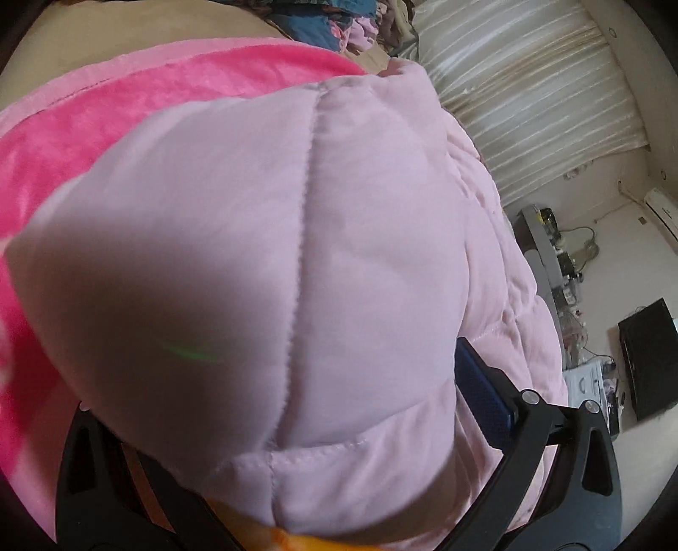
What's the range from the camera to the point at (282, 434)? Approximately 2.3 inches
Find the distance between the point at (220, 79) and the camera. Approximately 6.7 inches
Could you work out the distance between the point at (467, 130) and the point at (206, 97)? Approximately 98.4 inches
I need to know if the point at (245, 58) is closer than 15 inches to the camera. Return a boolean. True
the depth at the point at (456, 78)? Approximately 65.3 inches
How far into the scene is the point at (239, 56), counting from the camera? Approximately 7.5 inches
